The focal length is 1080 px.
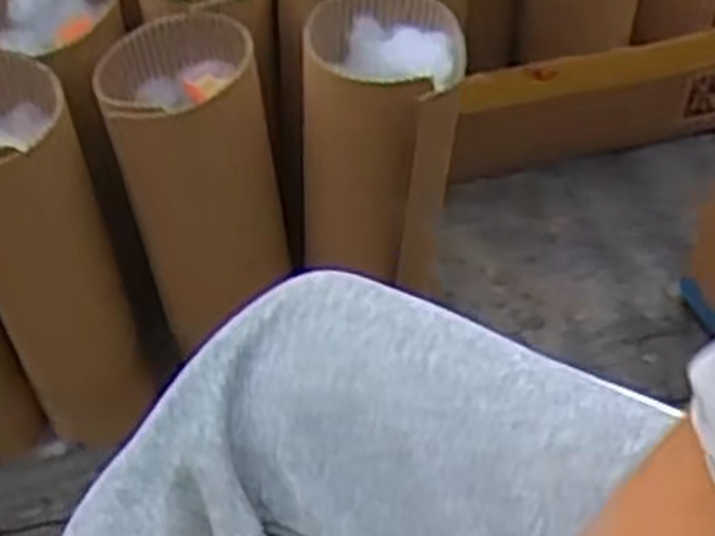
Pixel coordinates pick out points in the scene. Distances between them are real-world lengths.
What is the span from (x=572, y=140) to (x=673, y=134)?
10.9cm

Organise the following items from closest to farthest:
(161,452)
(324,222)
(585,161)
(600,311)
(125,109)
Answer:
(161,452) < (125,109) < (324,222) < (600,311) < (585,161)

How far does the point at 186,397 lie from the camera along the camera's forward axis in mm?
499

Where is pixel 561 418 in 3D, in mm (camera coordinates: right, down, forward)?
(86, 64, 456)

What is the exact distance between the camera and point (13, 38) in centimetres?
66.9

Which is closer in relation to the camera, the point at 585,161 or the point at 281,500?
the point at 281,500

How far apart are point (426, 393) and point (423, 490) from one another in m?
0.04

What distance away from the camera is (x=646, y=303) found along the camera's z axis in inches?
35.87

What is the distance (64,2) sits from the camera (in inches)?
26.53

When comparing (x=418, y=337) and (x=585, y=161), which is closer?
(x=418, y=337)

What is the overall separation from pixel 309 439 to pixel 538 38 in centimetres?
65.7

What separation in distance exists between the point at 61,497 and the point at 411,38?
406 mm

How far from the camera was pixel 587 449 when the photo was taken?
0.45 meters

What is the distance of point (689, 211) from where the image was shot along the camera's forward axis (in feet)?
3.14

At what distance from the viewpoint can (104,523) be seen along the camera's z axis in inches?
19.83

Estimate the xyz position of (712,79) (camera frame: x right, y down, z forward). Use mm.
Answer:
(316, -166, 981)

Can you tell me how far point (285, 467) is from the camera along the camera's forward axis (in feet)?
1.53

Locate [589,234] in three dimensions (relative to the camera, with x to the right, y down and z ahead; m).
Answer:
(0.203, -0.029, 0.955)

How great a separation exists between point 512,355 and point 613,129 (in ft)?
1.87

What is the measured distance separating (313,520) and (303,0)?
0.35m

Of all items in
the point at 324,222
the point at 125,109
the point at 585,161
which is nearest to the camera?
the point at 125,109

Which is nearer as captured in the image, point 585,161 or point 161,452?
point 161,452

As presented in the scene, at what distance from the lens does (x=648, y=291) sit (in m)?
0.92
